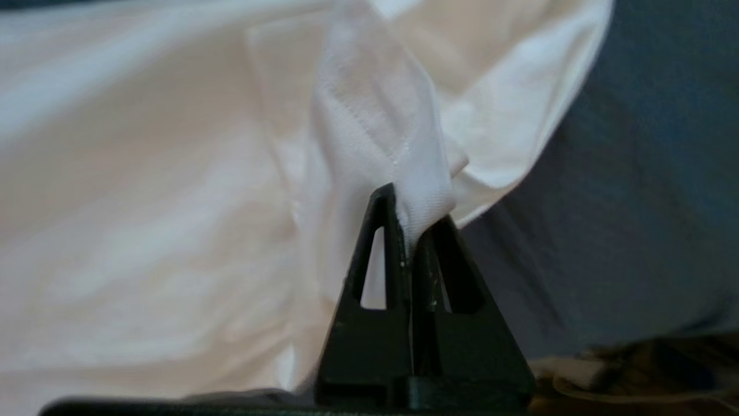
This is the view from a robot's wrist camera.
The distance between the camera and point column 136, row 72 comes out to 16.9cm.
The Euclidean distance from point column 150, row 113 to point column 168, row 77 measures 1.9cm.
Point column 168, row 77 lies at roughly 17.1cm from the camera.
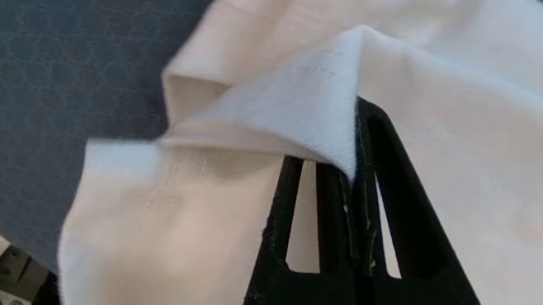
The distance between the camera and the white garment seen at column 529, row 162 comes out to 14.6cm.
The Euclidean distance from the white garment seen at column 529, row 162 to point column 489, row 215 measures 1.9cm.
Point column 450, row 154 lies at roughly 14.7cm from the camera.
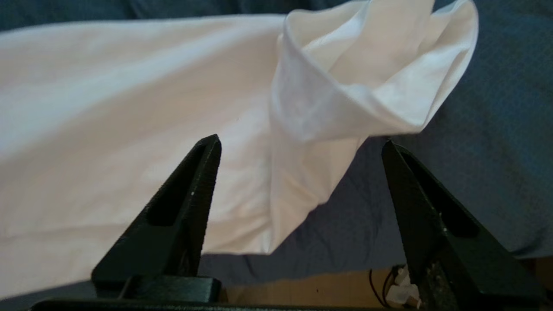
The distance between the camera and point column 271, row 60 comes out to 21.7cm.
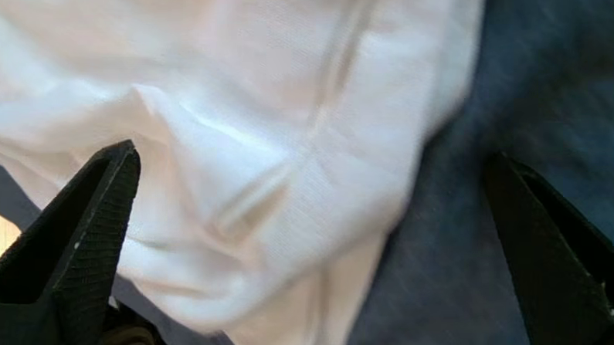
The distance between the camera and the white garment seen at column 173, row 86 comes out to 15.9cm.
